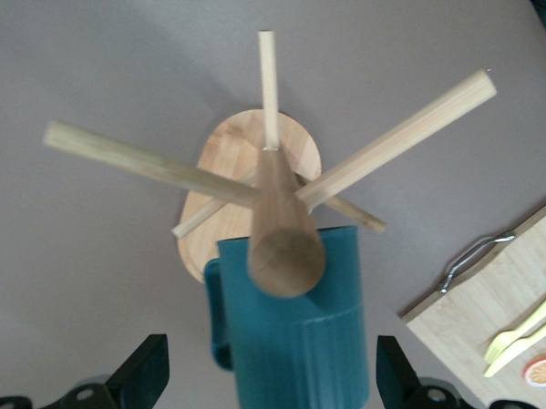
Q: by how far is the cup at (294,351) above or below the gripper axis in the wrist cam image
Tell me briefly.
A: 0.4 cm up.
